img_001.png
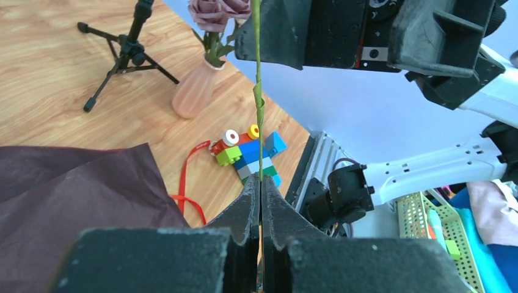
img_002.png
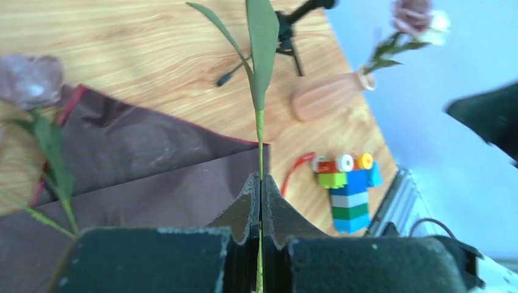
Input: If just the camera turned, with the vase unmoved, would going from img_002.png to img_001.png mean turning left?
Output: no
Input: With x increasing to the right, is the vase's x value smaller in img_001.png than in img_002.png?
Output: yes
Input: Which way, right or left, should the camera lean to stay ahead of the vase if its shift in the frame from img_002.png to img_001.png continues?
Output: left
